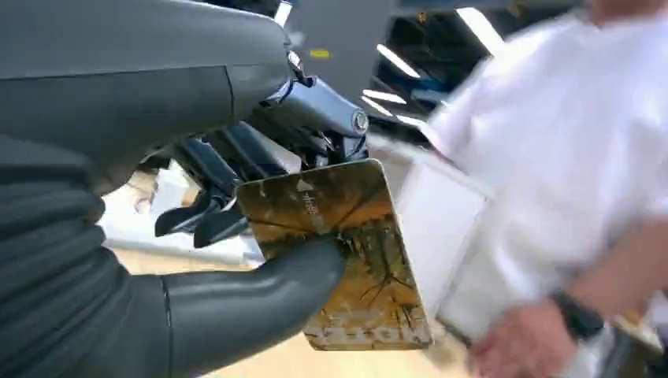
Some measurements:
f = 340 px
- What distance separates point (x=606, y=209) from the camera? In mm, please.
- 494 mm.
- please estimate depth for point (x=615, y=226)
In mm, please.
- 493 mm.
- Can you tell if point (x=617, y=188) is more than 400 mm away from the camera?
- Yes.
